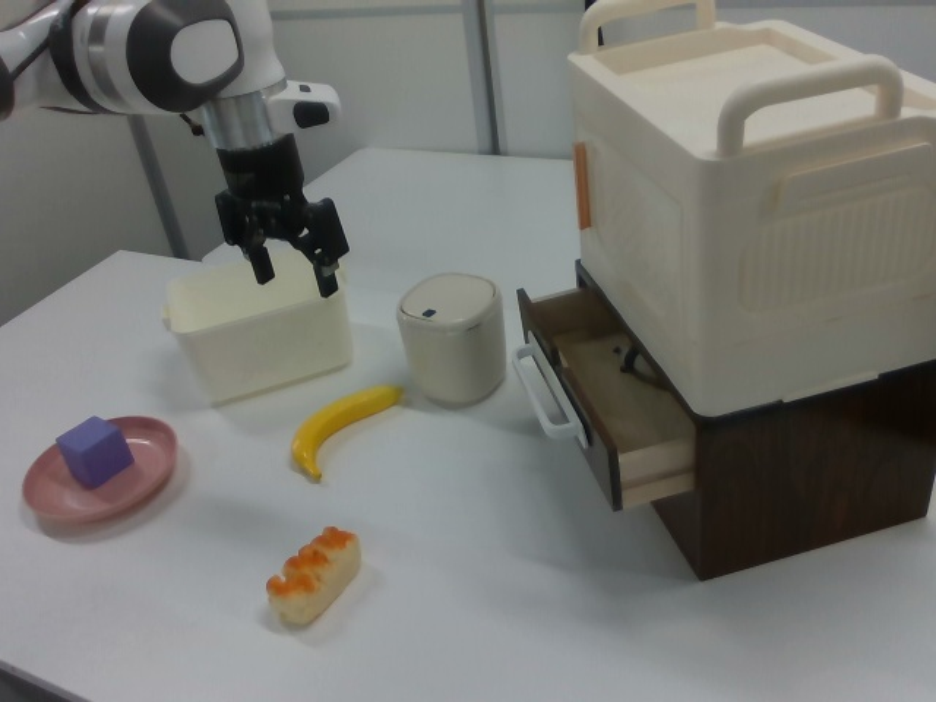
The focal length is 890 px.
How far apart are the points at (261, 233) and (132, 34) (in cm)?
26.1
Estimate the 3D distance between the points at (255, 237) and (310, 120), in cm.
15.2
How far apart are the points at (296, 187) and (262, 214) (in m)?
0.05
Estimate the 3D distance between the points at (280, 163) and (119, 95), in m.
0.16
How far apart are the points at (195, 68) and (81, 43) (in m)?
0.09
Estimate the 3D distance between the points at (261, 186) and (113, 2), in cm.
20.1
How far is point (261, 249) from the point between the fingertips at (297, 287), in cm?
5.8
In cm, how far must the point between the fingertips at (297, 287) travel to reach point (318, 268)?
6.1
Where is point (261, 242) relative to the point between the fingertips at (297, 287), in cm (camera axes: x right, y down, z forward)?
-4.0, -4.9, 0.5
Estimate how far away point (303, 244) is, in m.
0.88
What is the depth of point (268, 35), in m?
0.80
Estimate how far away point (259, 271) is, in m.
0.95
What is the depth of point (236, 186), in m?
0.85
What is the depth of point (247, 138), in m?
0.81
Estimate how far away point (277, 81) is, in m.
0.81
